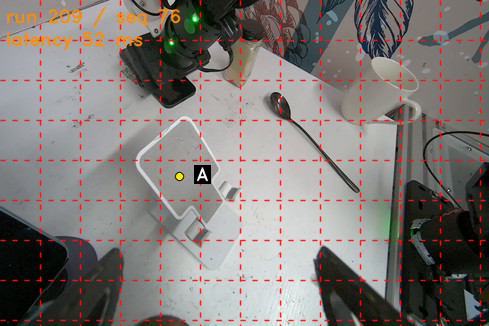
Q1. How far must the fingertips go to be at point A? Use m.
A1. 0.098 metres

